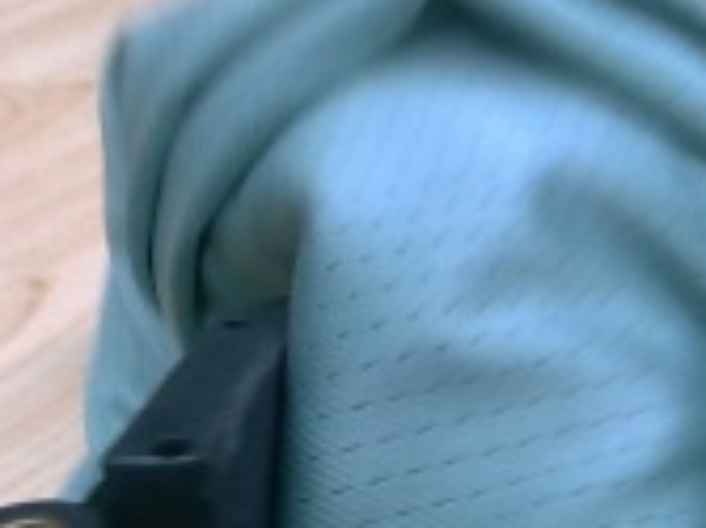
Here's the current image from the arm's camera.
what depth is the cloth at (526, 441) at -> 0.082 m.
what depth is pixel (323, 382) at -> 0.088 m.
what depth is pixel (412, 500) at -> 0.082 m.
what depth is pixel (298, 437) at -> 0.087 m.
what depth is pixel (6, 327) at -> 0.216 m.
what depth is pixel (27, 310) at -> 0.220 m.
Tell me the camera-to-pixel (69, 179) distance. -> 0.251 m.
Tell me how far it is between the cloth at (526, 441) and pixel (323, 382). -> 0.020 m.
